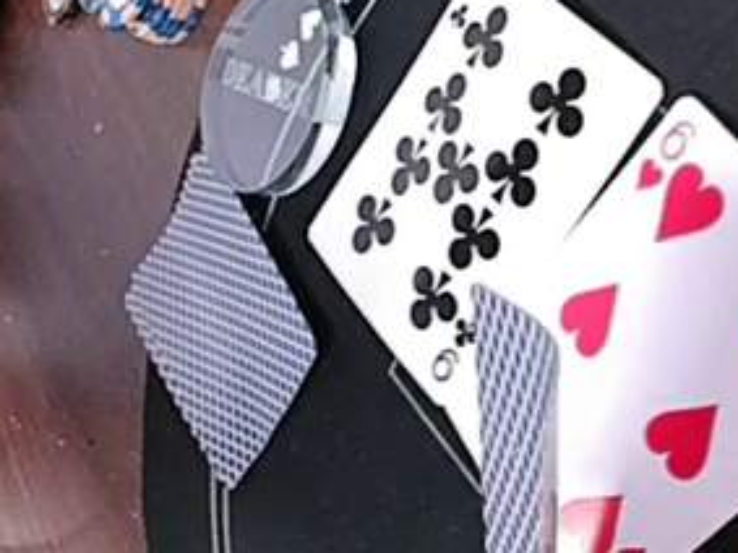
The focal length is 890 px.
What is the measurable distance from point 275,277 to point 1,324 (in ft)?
0.820

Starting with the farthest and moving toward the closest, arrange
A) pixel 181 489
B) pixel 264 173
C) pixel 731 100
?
pixel 181 489 → pixel 264 173 → pixel 731 100

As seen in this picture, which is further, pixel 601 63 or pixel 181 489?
pixel 181 489

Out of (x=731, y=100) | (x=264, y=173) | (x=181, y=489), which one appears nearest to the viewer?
(x=731, y=100)

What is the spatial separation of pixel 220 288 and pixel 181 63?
87 millimetres

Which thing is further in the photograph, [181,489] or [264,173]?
[181,489]

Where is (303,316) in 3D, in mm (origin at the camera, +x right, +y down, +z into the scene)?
(-17, 10, 230)

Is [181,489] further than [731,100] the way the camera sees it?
Yes

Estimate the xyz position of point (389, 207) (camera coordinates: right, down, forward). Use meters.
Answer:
(0.005, -0.016, 0.208)

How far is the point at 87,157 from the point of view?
351 mm

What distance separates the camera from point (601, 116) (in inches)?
6.48

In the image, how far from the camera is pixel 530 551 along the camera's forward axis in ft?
0.296

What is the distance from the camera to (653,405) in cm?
15.3

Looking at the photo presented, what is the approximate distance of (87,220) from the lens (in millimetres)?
346

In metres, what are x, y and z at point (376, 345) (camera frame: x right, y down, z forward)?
(0.002, 0.016, 0.210)

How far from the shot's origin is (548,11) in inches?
6.85

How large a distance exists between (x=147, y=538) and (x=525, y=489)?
0.233m

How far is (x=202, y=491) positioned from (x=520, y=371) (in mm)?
191

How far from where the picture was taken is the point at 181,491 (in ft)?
0.905

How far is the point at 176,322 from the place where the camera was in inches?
10.81

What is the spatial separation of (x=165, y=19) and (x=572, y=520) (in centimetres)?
21.0

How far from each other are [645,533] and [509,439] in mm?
75

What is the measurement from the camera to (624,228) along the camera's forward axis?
6.28 inches
